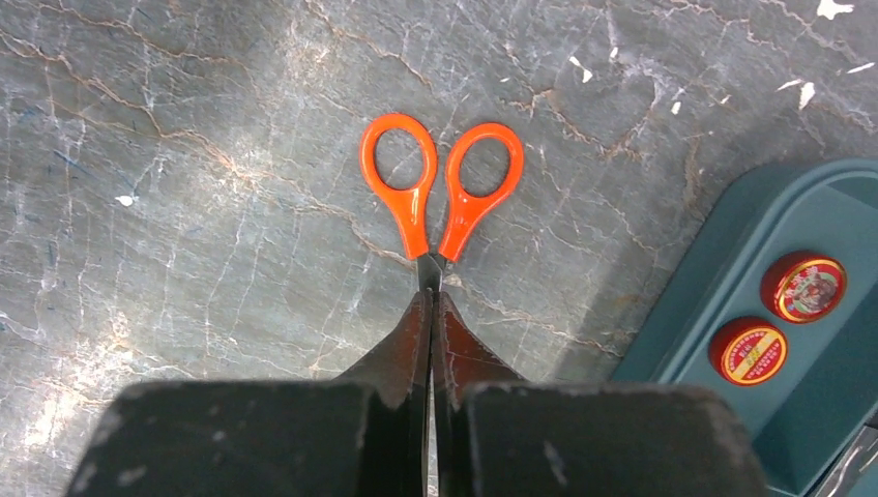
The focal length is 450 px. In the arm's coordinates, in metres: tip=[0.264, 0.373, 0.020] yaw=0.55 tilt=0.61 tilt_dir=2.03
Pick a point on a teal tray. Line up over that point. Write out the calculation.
Teal tray: at (818, 212)
Where the gripper would land: (430, 290)
Gap right in the picture ≈ 0.136 m
Gap up in the picture ≈ 0.026 m
Picture right, in the arm's axes = (cos(yaw), sin(yaw)) = (cos(0.55), sin(0.55)) = (0.853, 0.523)
Picture up, in the arm's axes = (-sin(yaw), cos(yaw)) = (-0.523, 0.853)
Move = gap right * picture right + gap up * picture up = 0.136 * (0.853, 0.523) + 0.026 * (-0.523, 0.853) = (0.102, 0.093) m
Goal = tip + move = (0.264, 0.373) + (0.102, 0.093) = (0.366, 0.466) m
Distance to move = sqrt(0.102^2 + 0.093^2) = 0.138 m
Already lined up (within 0.02 m)? 0.138 >= 0.02, so no
